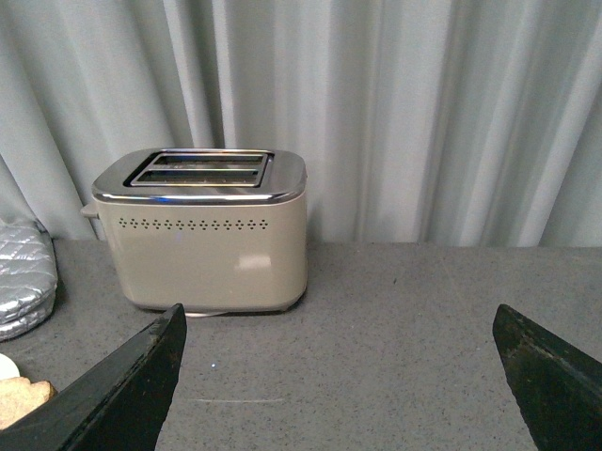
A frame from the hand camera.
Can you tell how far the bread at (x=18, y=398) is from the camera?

It's 0.371 m away.

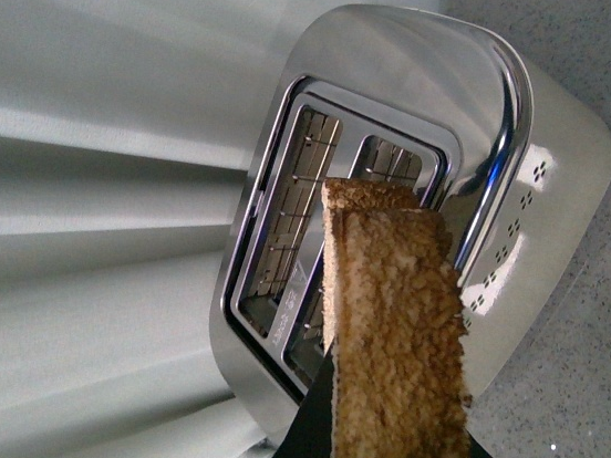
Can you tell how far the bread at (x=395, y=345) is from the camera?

It's 0.059 m away.

